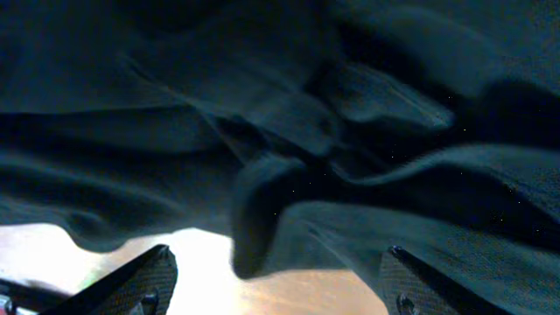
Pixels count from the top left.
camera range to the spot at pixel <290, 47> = 3.8 inches
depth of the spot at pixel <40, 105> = 5.4 inches
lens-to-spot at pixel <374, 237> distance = 4.7 inches
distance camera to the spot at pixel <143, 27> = 4.5 inches
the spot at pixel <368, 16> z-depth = 3.6 inches
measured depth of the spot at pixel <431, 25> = 3.5 inches
